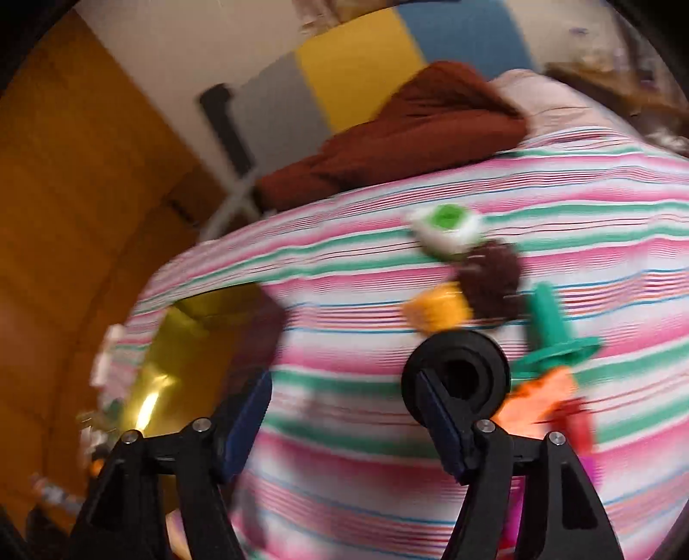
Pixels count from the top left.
distance from camera to the surface at [544, 248] ... 19 centimeters.
the surface at [244, 106] depth value ... 76 centimeters.
the surface at [333, 367] depth (from camera) ... 23 centimeters.
